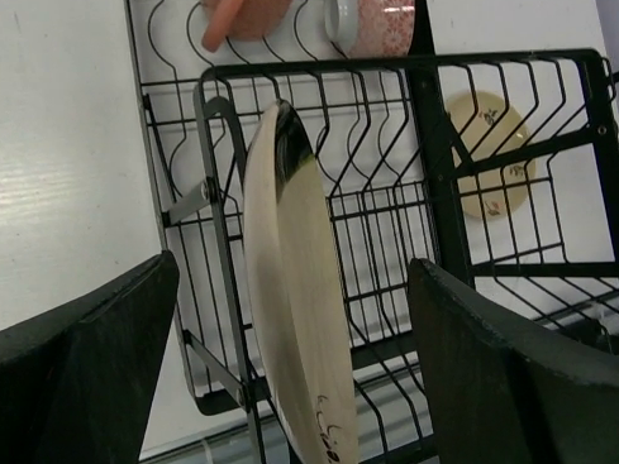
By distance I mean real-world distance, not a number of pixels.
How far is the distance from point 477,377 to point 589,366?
2.2 cm

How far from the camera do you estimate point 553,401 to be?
6.1cm

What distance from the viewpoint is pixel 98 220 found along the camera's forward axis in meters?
0.43

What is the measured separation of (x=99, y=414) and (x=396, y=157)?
46.5 centimetres

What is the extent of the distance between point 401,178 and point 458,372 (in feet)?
1.42

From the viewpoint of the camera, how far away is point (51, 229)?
0.41 m

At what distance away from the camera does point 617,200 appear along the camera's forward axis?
1.067 ft

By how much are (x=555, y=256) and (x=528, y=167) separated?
119 millimetres

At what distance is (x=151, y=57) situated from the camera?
0.44m

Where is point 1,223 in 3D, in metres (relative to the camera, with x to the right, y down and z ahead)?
(-0.250, -0.007, 0.400)

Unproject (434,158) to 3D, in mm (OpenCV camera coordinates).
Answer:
(130, -76, 509)

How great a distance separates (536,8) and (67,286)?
0.65m

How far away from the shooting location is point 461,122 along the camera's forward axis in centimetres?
57.6

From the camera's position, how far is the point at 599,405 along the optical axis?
5.1 cm

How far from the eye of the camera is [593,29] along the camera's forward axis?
683 millimetres

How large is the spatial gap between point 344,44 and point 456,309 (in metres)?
0.41

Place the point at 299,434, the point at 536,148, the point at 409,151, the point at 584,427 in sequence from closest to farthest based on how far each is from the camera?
1. the point at 584,427
2. the point at 299,434
3. the point at 536,148
4. the point at 409,151

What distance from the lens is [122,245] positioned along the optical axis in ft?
1.43

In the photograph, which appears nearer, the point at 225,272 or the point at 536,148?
the point at 225,272

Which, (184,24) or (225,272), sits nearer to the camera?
(225,272)

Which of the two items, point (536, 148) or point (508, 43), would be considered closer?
point (536, 148)

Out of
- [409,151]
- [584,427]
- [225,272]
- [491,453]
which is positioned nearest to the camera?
[584,427]

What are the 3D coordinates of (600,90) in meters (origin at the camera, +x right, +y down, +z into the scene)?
(0.191, -0.093, 0.318)
